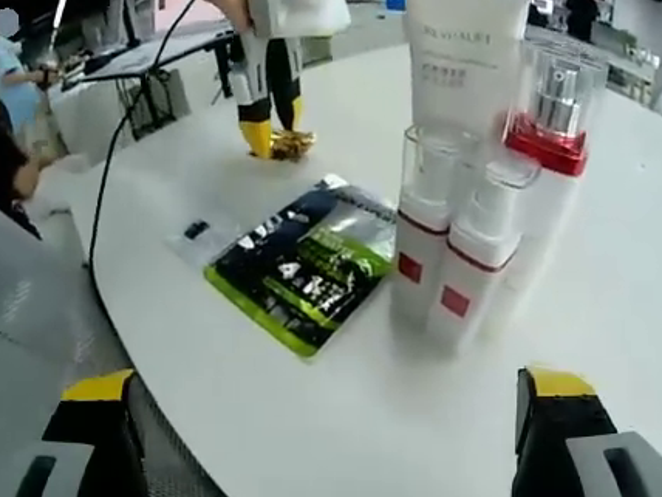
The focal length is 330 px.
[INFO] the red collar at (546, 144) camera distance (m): 0.11
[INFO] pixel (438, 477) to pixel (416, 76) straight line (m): 0.20
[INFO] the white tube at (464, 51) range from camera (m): 0.12
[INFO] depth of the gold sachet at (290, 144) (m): 0.35
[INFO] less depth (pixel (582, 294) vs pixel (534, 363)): pixel (534, 363)
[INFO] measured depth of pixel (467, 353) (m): 0.18
